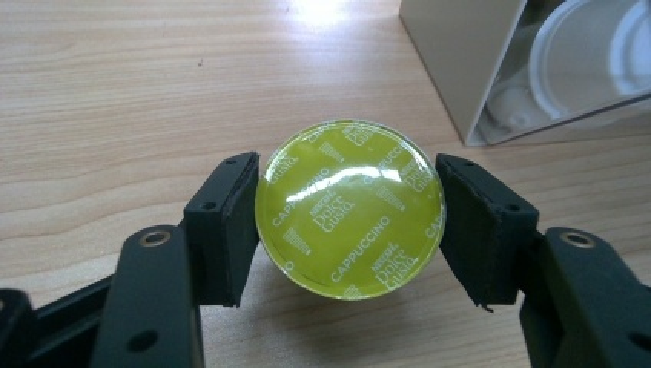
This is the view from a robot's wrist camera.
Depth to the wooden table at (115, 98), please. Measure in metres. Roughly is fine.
0.18 metres
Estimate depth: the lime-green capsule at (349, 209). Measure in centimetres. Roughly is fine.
8 centimetres
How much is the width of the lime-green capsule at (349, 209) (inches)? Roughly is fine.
2 inches
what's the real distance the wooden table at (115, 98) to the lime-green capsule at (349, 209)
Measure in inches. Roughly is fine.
6 inches
